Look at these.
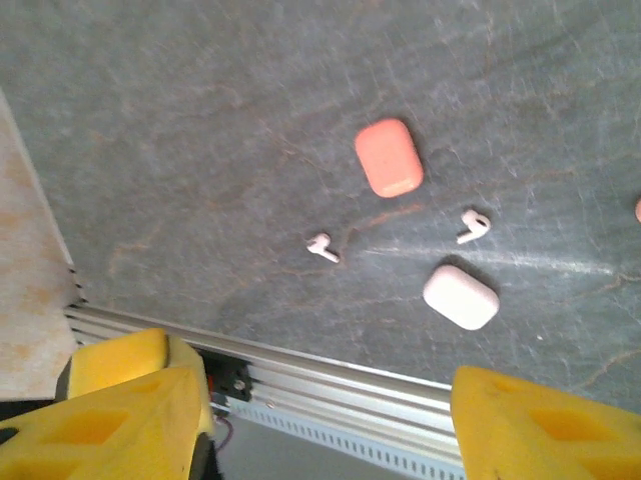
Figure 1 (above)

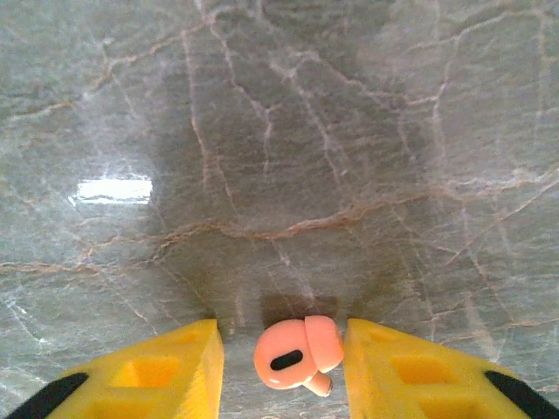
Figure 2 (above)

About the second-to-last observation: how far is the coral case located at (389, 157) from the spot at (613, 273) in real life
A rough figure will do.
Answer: 19 centimeters
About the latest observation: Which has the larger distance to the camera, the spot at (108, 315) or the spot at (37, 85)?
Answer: The spot at (108, 315)
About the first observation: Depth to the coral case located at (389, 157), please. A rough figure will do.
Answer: 31 centimeters
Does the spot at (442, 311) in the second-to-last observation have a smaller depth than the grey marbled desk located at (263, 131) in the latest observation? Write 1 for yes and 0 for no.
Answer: 0
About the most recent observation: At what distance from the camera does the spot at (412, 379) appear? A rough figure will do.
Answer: 7 centimeters
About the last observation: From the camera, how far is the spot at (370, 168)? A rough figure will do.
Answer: 6 centimeters
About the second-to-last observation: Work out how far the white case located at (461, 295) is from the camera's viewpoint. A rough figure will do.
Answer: 33 centimeters
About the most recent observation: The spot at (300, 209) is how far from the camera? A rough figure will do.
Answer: 7 centimeters
